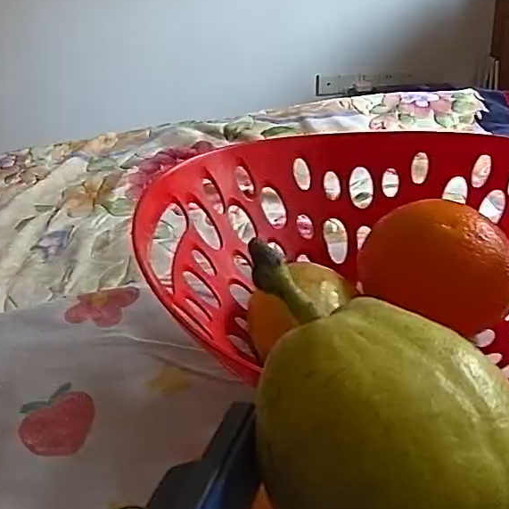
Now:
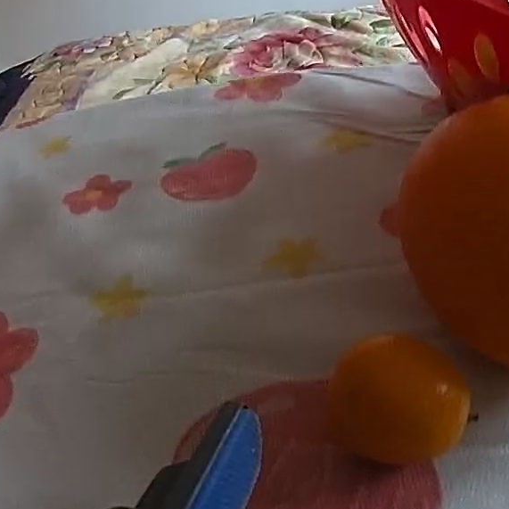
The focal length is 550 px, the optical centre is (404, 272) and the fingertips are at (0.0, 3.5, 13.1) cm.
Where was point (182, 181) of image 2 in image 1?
[35, 430]
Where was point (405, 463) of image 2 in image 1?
out of view
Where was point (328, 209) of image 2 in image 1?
[152, 464]
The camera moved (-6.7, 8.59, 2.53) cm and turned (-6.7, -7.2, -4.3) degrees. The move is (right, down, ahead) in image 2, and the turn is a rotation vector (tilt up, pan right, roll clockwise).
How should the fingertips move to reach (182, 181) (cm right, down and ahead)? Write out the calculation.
Match in image 1: (35, 430)
Lens distortion: too large to triangulate
Estimated depth ≈ 24.7 cm
Right of the camera ≈ -10.7 cm
Down from the camera ≈ -4.4 cm
Offset = (right, down, depth) − fingertips = (-10.7, -4.4, 24.7) − (0.0, 3.5, 13.1) = (-10.7, -7.9, 11.6) cm
Between the fingers? no
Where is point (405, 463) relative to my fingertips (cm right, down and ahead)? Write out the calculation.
Match in image 1: out of view, so can't triangulate
Estimated depth ≈ 13.7 cm
Right of the camera ≈ 0.0 cm
Down from the camera ≈ 5.0 cm
Offset = (right, down, depth) − fingertips = (0.0, 5.0, 13.7) − (0.0, 3.5, 13.1) = (0.0, 1.5, 0.6) cm
Between the fingers? maybe
